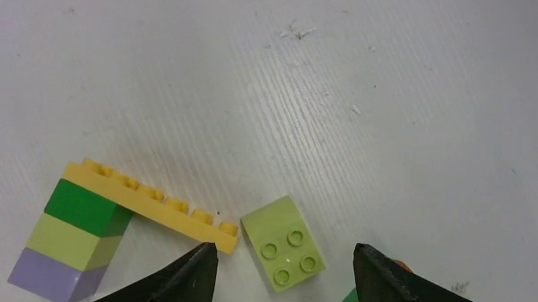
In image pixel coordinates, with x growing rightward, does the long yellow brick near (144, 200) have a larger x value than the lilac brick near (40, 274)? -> yes
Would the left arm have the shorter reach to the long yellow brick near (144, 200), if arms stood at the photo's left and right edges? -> yes
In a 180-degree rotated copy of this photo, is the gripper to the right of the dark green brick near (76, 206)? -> no
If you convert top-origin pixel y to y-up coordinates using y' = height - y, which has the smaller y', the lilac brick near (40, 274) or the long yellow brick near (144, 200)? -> the lilac brick
